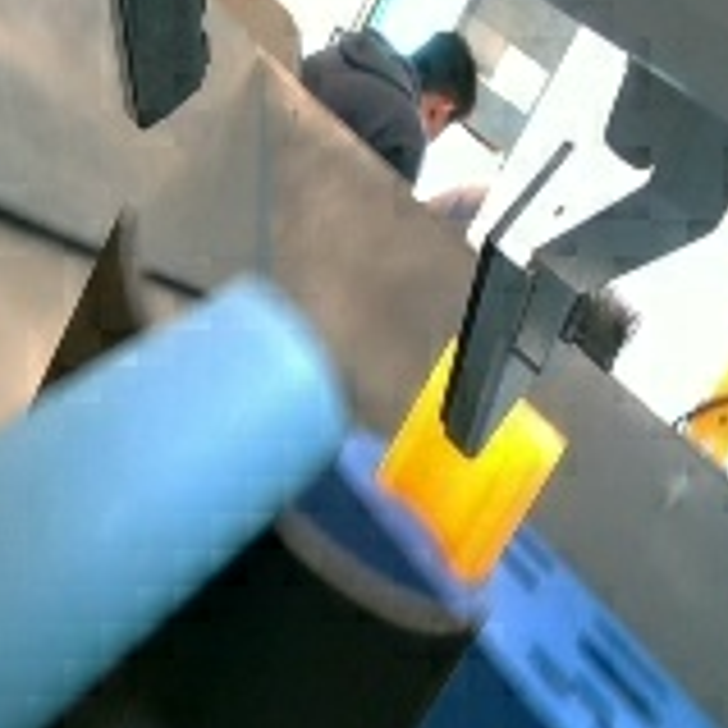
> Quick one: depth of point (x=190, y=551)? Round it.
That's 5 inches.
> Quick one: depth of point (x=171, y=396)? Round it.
That's 5 inches.
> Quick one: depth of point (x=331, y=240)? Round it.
That's 25 inches.
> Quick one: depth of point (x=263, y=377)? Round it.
That's 6 inches.
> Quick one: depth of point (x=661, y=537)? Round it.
That's 21 inches.
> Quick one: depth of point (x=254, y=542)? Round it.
That's 7 inches.
